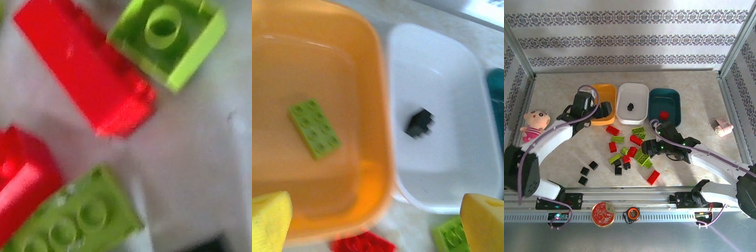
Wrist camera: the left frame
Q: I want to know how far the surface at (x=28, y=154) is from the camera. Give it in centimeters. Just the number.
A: 15.9
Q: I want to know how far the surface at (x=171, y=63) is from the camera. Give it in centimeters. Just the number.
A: 15.0
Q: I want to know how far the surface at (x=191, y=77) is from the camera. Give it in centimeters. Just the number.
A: 16.7
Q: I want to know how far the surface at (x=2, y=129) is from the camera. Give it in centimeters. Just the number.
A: 19.5
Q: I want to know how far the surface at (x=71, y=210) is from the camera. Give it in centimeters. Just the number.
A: 16.5
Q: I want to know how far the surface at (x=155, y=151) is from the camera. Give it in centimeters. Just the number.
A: 16.8
